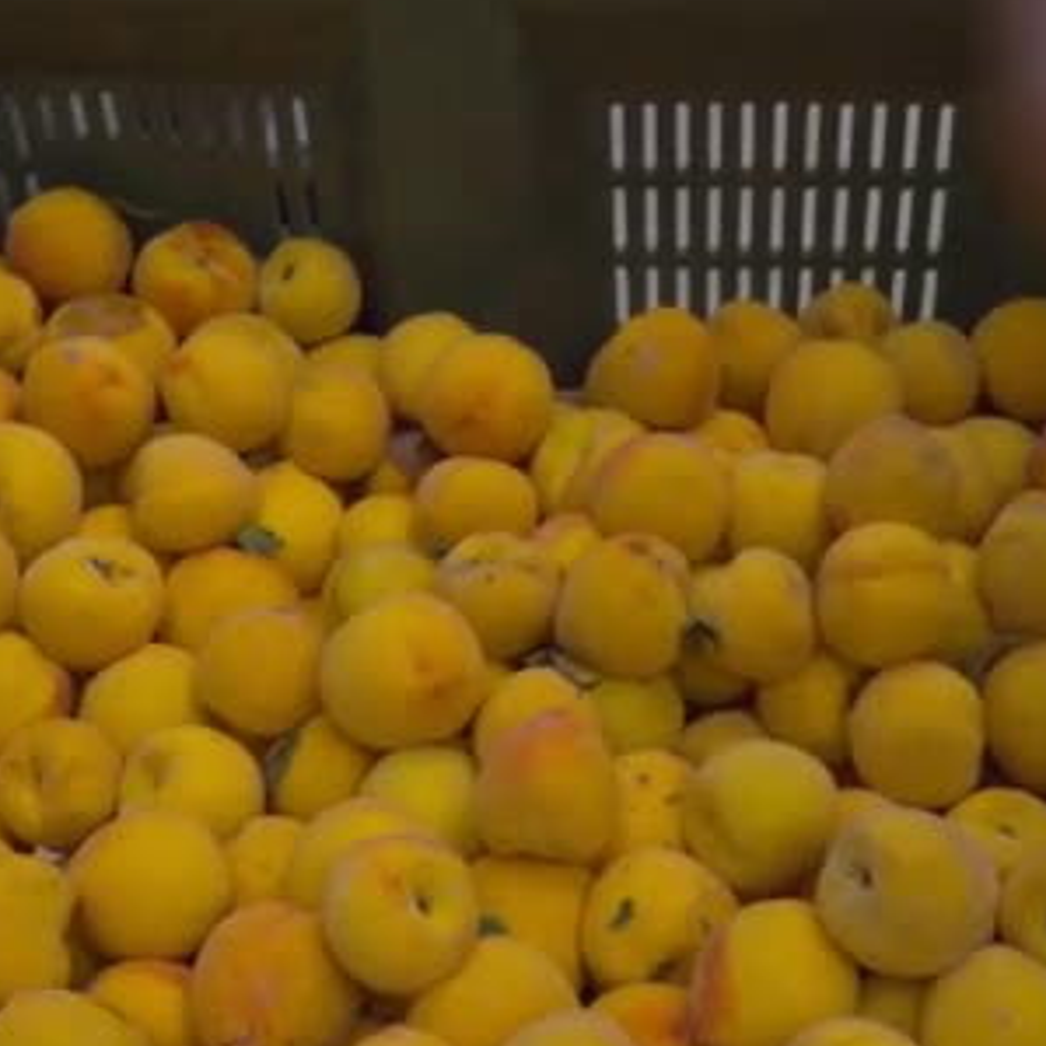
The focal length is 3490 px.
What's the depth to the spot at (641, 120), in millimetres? Close to 1484 mm.
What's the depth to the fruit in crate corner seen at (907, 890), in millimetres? Close to 1218 mm.
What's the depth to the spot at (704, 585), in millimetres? Close to 1375 mm.
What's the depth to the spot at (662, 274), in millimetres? Close to 1543 mm.
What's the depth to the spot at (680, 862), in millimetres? Close to 1292 mm.
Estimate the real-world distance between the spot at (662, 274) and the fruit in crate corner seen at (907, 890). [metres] About 0.409 m apart.
